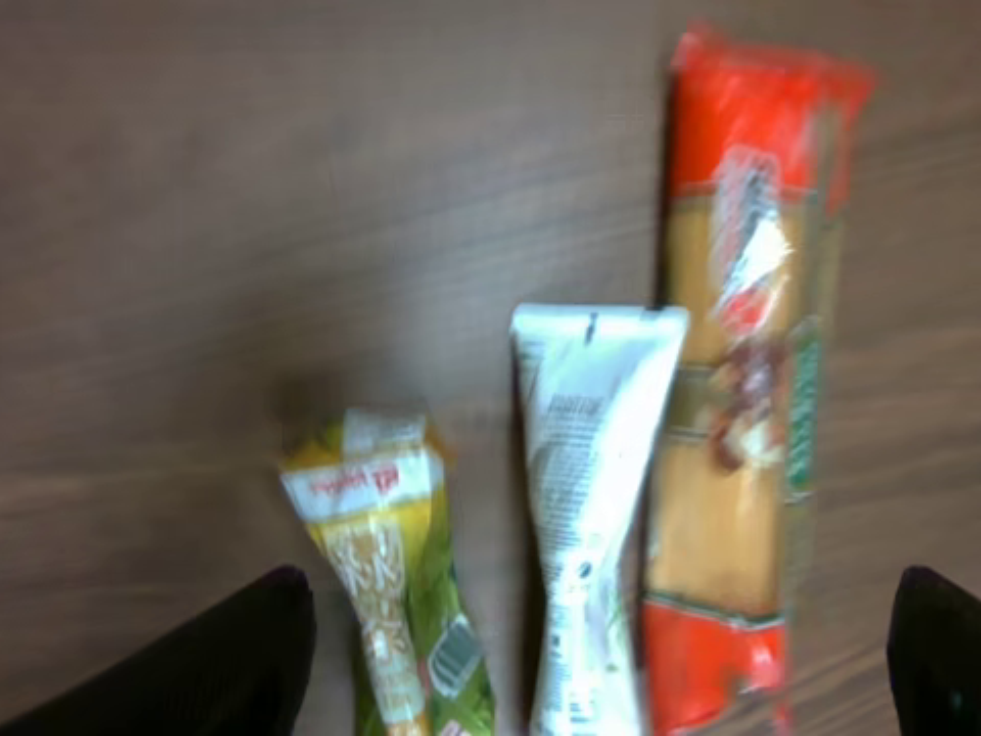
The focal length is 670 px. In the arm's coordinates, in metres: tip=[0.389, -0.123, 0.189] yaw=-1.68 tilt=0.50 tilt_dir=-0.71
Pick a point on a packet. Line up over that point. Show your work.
Packet: at (364, 461)
Going straight down, the gripper lands at: (452, 424)
Offset right in the picture ≈ -0.035 m
Offset up in the picture ≈ -0.007 m
Picture right, in the arm's axes = (cos(yaw), sin(yaw)) = (cos(-1.68), sin(-1.68)) = (-0.109, -0.994)
Picture up, in the arm's axes = (-sin(yaw), cos(yaw)) = (0.994, -0.109)
Move = offset right * picture right + offset up * picture up = -0.035 * (-0.109, -0.994) + (-0.007) * (0.994, -0.109) = (-0.003, 0.036) m
Goal = tip + move = (0.389, -0.123) + (-0.003, 0.036) = (0.386, -0.087) m
Length of the move = sqrt((-0.003)^2 + 0.036^2) = 0.036 m
Lined up before moving (within 0.02 m)? 0.036 >= 0.02, so no
